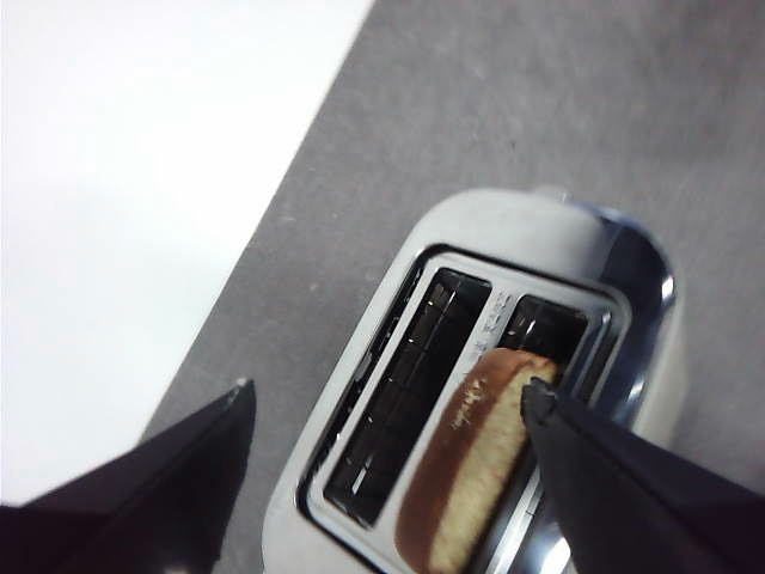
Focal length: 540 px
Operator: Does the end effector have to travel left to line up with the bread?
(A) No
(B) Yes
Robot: (A) No
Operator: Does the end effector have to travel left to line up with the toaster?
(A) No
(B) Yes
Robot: (A) No
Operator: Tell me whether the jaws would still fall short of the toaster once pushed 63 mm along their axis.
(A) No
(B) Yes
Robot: (B) Yes
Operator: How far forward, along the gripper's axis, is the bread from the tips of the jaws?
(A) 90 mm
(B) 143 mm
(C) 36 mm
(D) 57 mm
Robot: (A) 90 mm
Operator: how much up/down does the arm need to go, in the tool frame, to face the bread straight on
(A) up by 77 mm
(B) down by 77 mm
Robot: (B) down by 77 mm
